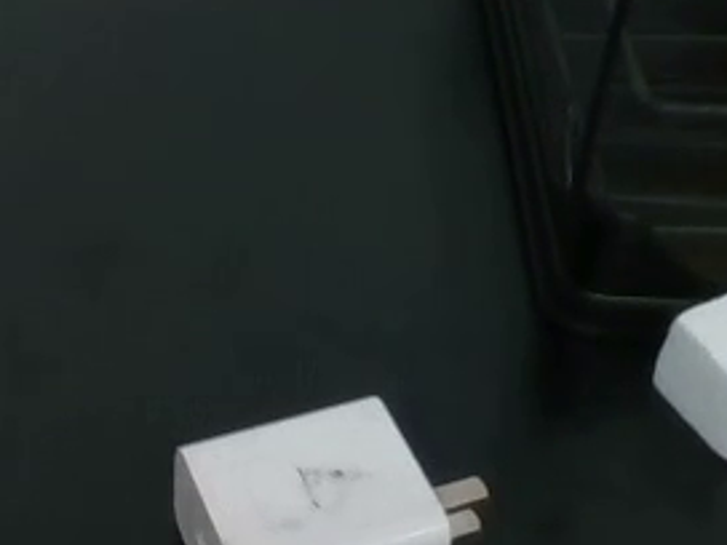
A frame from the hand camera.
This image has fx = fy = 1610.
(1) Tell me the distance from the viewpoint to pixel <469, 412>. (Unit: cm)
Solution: 45.8 centimeters.
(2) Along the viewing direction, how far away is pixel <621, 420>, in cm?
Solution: 46.0 centimeters.
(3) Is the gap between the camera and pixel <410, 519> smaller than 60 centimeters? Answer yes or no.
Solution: Yes.
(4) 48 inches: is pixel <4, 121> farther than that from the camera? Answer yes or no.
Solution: No.
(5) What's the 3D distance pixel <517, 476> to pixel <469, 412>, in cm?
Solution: 2.6 centimeters.
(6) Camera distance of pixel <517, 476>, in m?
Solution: 0.441 meters.
